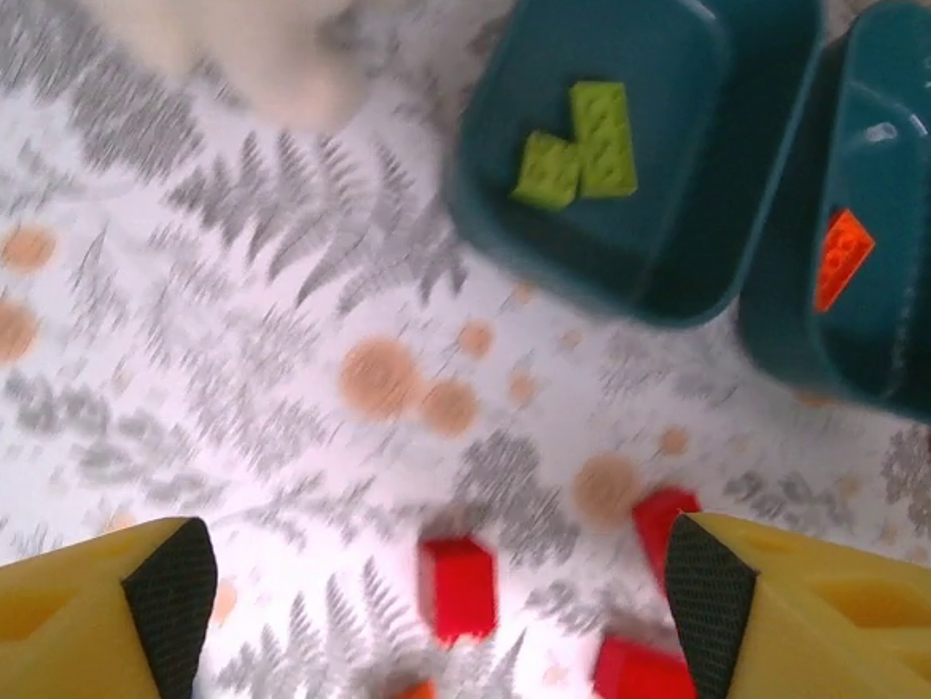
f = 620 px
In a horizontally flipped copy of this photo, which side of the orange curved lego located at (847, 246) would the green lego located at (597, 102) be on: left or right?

Right.

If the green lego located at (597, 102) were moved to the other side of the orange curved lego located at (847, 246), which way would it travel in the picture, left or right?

Right.

